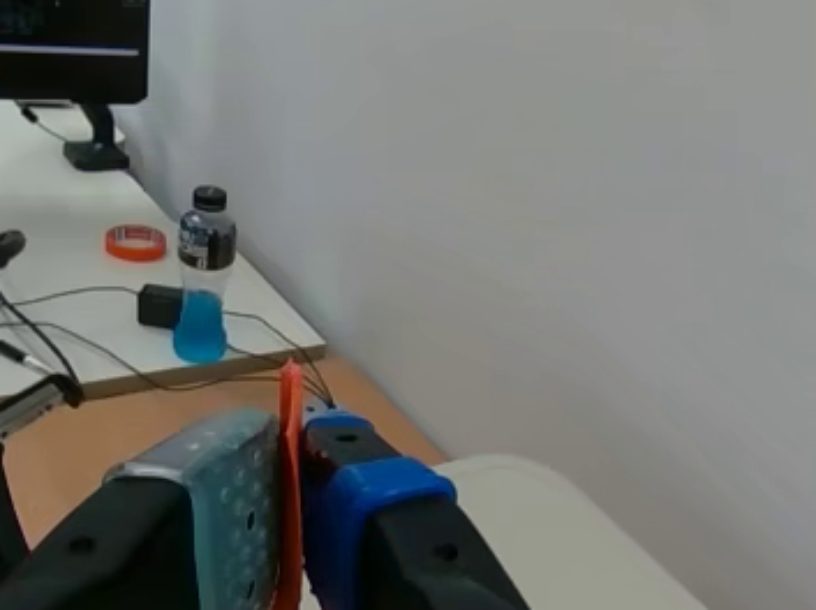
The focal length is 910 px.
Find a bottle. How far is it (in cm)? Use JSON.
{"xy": [209, 234], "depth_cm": 105.5}
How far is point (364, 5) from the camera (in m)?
1.06
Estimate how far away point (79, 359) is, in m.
1.11
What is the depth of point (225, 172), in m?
1.44
